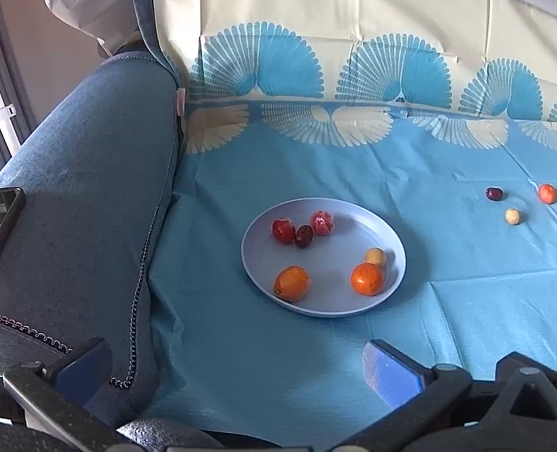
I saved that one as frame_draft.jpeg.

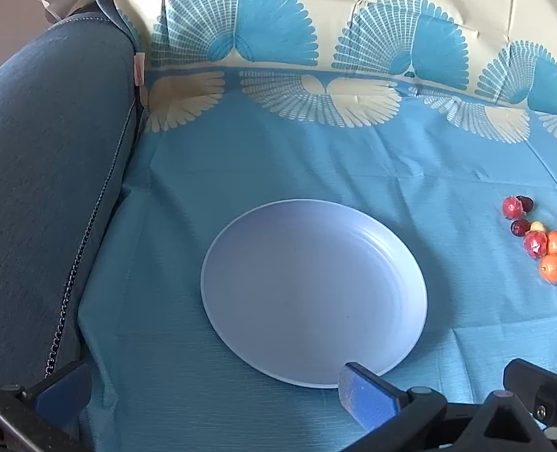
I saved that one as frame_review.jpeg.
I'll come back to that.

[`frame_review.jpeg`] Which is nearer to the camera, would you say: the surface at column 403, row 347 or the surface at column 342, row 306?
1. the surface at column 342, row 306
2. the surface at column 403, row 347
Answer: 2. the surface at column 403, row 347
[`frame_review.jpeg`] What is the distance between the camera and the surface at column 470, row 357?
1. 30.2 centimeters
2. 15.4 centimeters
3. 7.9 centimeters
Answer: 1. 30.2 centimeters
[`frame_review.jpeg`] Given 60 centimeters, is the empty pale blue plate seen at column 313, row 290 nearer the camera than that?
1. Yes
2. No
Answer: 1. Yes
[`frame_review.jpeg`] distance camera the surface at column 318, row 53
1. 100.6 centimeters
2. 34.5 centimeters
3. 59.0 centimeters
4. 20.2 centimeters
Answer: 3. 59.0 centimeters
